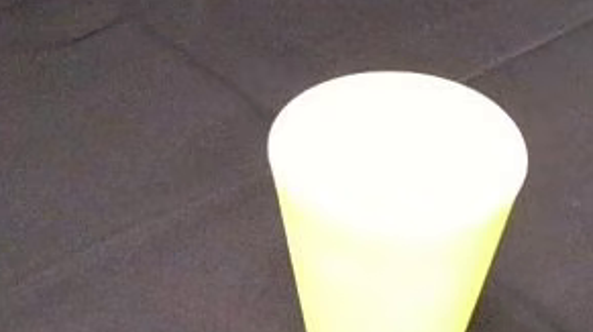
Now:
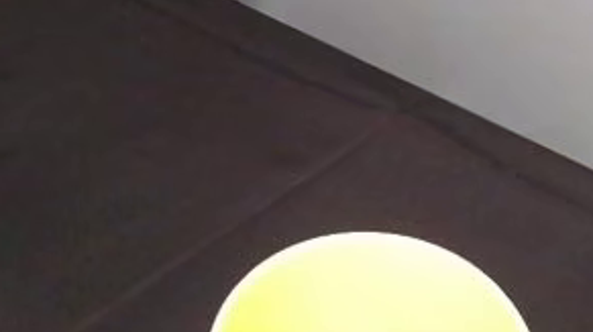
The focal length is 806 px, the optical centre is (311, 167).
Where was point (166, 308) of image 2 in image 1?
[520, 86]
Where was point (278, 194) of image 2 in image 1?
out of view
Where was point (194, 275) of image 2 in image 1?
[544, 62]
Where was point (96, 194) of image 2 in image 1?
out of view
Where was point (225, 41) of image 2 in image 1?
out of view
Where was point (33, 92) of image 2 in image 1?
out of view
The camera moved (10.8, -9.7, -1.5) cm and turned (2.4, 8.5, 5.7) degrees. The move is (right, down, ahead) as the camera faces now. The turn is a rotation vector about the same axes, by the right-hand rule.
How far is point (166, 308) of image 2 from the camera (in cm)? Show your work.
Same point in image 1: (520, 86)
Lens distortion: small
With the camera's turn undone = (520, 86) rotated by (-2.4, -8.5, -5.7) degrees = (389, 108)
Shift in x = 389 − 166 = 223 px
Pixels from centre = 389 − 311 = 78 px
Depth = (focal length × move right − pixels from centre × move ahead) ÷ shift = (806 × 10.8 − 78 × (-1.5)) ÷ 223 = (8704.8 − (-117)) ÷ 223 = 8821.8 ÷ 223 = 39.6 cm
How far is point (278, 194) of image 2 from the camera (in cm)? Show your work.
Same point in image 1: out of view, so can't triangulate
Depth ≈ 46.0 cm
